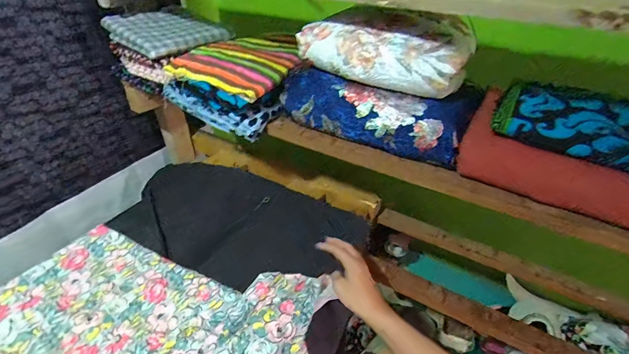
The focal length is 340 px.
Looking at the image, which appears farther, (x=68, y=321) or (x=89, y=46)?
(x=89, y=46)

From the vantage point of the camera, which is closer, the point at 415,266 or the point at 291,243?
the point at 291,243

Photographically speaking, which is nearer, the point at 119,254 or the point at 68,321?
the point at 68,321

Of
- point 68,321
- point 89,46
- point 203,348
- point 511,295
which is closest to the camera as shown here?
point 203,348

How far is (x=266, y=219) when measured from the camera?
720mm

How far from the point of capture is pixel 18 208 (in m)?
0.68

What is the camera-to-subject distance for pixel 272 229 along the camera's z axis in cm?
70.7

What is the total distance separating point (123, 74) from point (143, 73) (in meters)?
0.07

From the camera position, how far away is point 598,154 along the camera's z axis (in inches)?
14.97

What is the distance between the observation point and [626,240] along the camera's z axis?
1.255 ft

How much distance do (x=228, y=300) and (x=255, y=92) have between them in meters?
0.33

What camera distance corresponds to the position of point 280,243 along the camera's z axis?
68.7 cm

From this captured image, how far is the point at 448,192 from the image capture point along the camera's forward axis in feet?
1.53

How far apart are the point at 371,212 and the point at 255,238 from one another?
251mm

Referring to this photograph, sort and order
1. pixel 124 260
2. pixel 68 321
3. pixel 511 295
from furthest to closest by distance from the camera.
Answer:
pixel 511 295
pixel 124 260
pixel 68 321

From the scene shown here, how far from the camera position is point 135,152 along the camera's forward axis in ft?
2.87

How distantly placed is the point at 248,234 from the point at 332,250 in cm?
24.1

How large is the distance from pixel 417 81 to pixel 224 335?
439 mm

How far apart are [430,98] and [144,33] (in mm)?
519

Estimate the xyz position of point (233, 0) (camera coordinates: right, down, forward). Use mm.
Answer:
(-220, -475, 913)

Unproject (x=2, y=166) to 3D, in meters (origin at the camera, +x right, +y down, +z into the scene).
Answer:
(-0.596, -0.020, 0.646)

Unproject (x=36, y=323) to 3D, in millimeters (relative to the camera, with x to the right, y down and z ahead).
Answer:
(-414, 219, 504)

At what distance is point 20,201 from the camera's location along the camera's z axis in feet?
2.24
